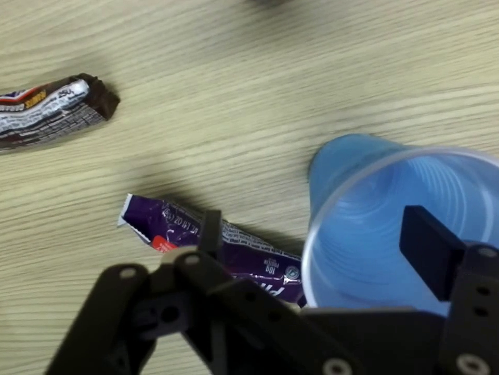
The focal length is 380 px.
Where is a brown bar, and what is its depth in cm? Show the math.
Location: (18, 117)
Endpoints: (10, 93), (24, 147)
Span in pixels = sqrt((24 - 10)**2 + (147 - 93)**2) = 56 px
True span ~ 3.4 cm
Depth = focal length * true span / span in pixels = 380 * 3.4 / 56 = 23.1 cm
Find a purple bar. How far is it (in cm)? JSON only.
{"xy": [254, 261], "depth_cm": 24.8}
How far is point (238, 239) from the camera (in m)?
0.259
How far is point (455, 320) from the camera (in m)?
0.082
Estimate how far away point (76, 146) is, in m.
0.262
